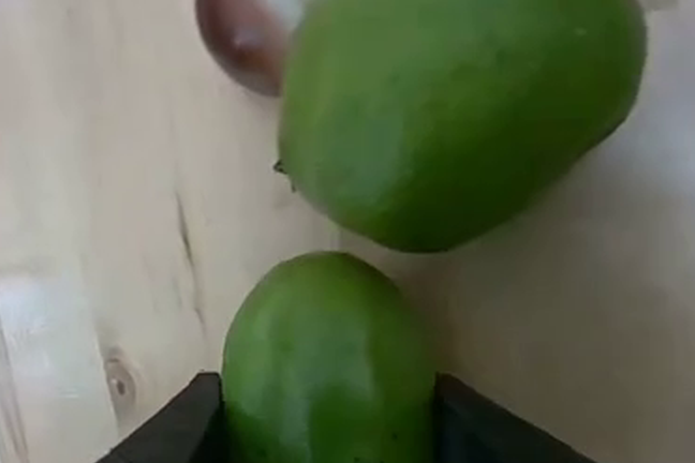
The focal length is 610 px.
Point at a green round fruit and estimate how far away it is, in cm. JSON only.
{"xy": [471, 51], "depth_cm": 7.2}
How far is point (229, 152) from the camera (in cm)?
13.1
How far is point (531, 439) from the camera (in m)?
0.078
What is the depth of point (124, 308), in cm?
14.6
